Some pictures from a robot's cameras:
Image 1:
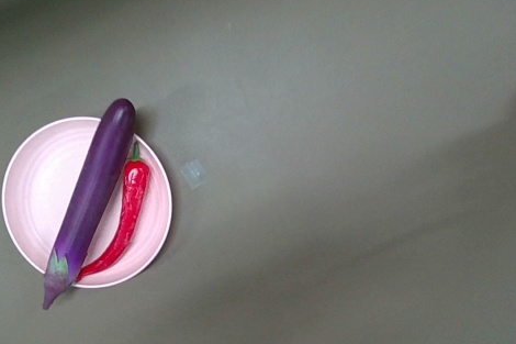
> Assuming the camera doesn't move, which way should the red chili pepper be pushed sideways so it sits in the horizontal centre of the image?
Right
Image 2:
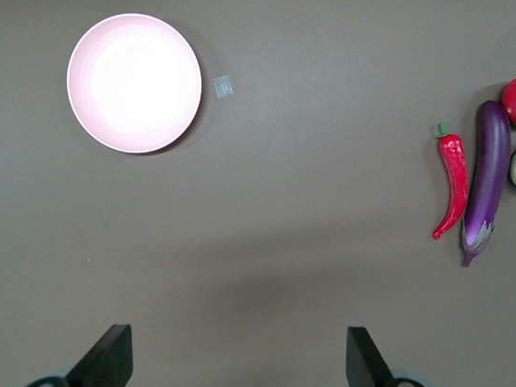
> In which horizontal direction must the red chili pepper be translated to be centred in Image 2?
Left
